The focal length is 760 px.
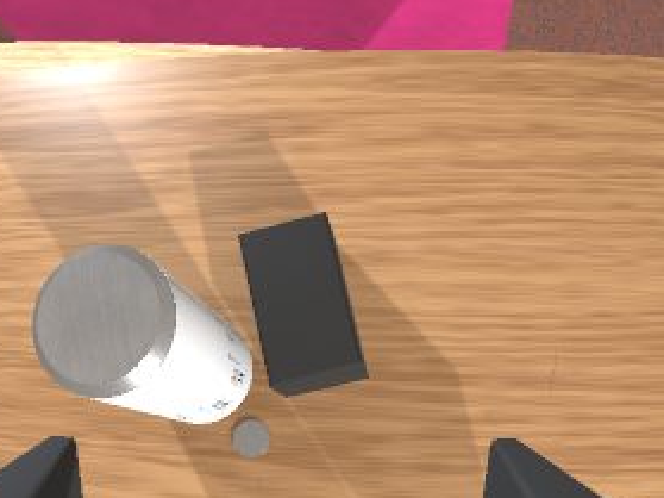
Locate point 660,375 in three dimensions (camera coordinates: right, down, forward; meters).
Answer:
(0.161, 0.060, 0.346)

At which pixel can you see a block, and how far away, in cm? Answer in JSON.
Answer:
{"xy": [303, 306], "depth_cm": 32.4}

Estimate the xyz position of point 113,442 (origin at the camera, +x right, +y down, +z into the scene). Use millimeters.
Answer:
(-110, 97, 363)

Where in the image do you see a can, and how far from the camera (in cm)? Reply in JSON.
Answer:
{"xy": [139, 339], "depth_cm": 23.8}

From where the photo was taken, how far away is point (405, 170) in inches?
15.30

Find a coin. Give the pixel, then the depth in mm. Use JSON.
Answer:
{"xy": [251, 439], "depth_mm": 355}

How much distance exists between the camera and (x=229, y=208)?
0.392 metres

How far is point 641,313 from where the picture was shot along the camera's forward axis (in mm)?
355

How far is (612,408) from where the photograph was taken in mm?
344

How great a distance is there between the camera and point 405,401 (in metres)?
0.355

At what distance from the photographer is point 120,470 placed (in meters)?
0.359

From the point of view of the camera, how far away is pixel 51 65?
1.424 ft

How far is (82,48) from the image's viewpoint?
0.435 m
